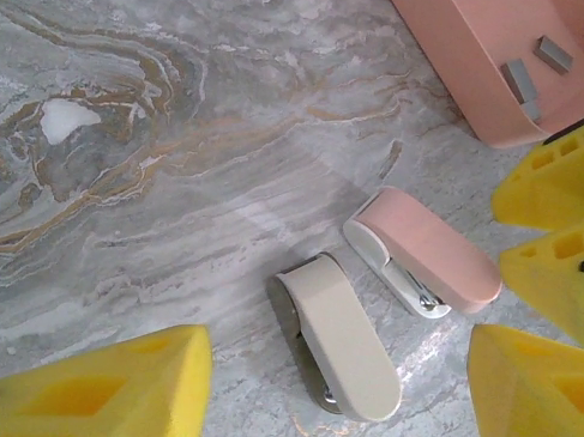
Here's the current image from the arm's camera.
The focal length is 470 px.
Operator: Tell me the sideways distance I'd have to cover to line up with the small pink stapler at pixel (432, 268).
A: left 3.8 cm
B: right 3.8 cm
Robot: B
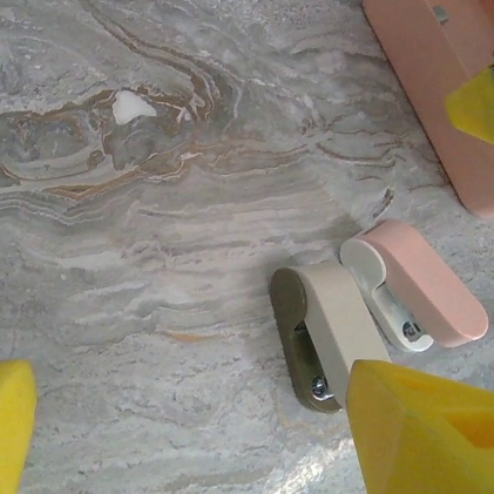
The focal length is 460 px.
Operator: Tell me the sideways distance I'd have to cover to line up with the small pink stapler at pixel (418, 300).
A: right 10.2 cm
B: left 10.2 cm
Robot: A
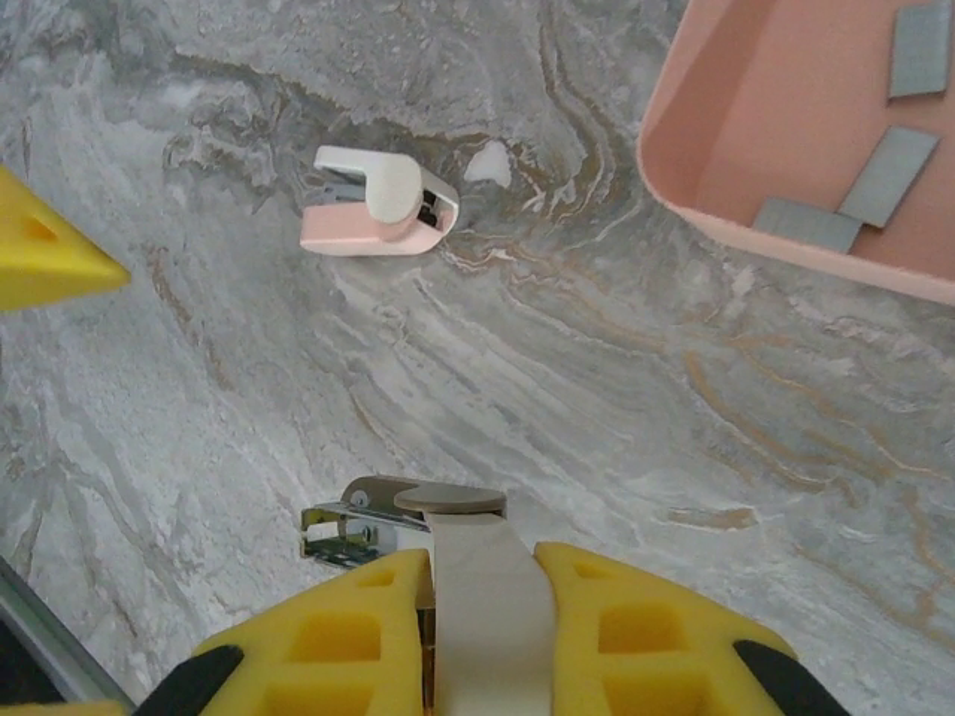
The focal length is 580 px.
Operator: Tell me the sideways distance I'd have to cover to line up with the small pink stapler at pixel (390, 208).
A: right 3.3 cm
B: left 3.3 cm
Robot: B
